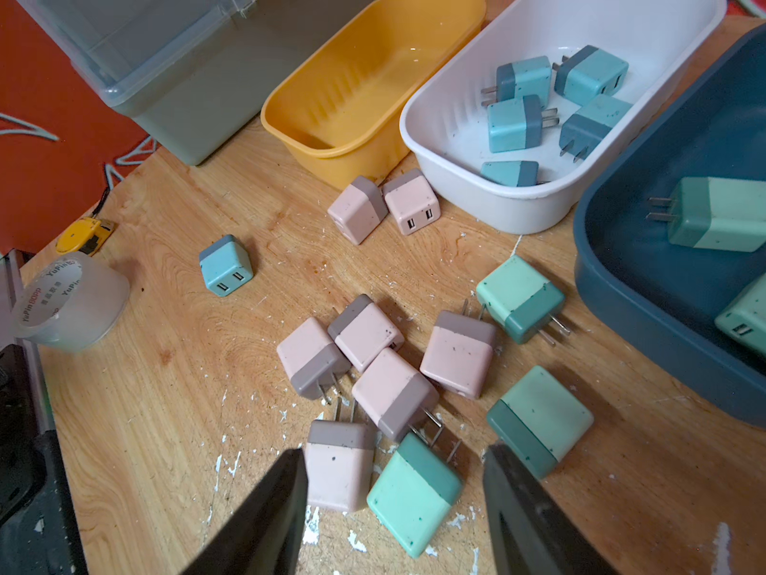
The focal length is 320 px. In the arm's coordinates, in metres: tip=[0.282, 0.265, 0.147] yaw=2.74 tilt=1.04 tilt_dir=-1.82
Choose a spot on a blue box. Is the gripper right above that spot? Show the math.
Blue box: at (592, 279)
Where the gripper would land: (444, 478)
Gap right in the image: about 0.095 m
Gap up in the image: about 0.090 m
Image right, in the arm's axes = (cos(yaw), sin(yaw)) = (cos(2.74), sin(2.74)) = (-0.920, 0.391)
Image up, in the arm's axes = (-sin(yaw), cos(yaw)) = (-0.391, -0.920)
Move = gap right * image right + gap up * image up = 0.095 * (-0.920, 0.391) + 0.090 * (-0.391, -0.920) = (-0.123, -0.046) m
New position = tip + move = (0.282, 0.265) + (-0.123, -0.046) = (0.159, 0.219) m
Distance to move = sqrt((-0.123)^2 + (-0.046)^2) = 0.131 m
Lined up (within 0.02 m)? 0.131 >= 0.02, so no
